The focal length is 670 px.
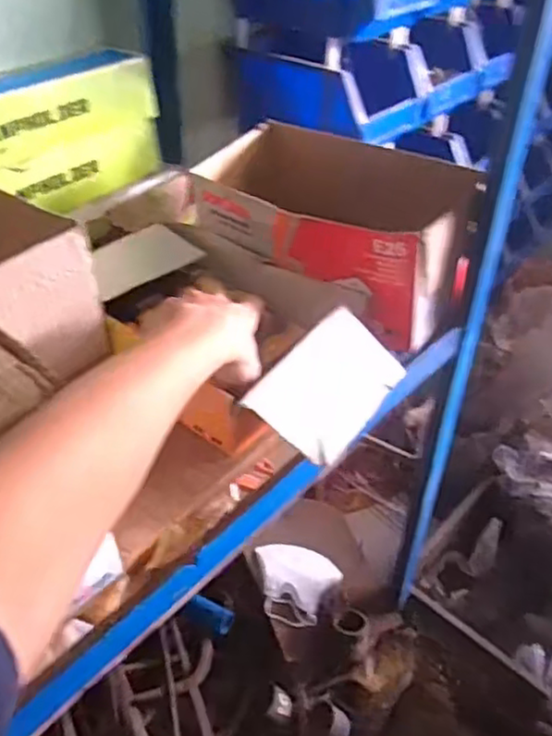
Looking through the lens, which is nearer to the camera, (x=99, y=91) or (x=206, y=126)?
(x=99, y=91)

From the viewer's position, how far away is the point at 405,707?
1048 mm

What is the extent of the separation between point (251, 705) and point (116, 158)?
0.724m

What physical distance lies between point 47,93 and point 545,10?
46.4 centimetres

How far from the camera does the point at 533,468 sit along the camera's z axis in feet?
3.815

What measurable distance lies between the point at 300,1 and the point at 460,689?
1.013m

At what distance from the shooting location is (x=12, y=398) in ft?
1.168

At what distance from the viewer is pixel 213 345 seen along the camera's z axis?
40.6 cm

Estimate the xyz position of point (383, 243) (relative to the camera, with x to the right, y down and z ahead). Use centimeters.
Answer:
(9.1, -10.6, 57.3)

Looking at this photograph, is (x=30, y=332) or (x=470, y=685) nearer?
(x=30, y=332)

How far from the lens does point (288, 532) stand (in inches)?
42.94

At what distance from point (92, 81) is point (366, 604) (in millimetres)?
802

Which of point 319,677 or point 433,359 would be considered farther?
point 319,677

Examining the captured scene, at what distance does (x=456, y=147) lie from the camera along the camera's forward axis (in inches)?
41.97

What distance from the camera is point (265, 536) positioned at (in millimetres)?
1080

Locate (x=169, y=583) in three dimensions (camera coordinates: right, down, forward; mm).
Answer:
(-73, 148, 462)

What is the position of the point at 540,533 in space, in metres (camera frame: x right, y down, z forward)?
(0.421, 0.264, 1.085)

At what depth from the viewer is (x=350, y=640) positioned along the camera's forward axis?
3.118 ft

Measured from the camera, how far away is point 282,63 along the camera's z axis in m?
0.881

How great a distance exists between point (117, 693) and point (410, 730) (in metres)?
0.469

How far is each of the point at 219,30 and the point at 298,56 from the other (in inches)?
5.36

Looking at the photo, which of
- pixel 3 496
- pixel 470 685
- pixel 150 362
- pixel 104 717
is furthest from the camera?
pixel 470 685

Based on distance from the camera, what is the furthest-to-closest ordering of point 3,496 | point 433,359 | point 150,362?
1. point 433,359
2. point 150,362
3. point 3,496
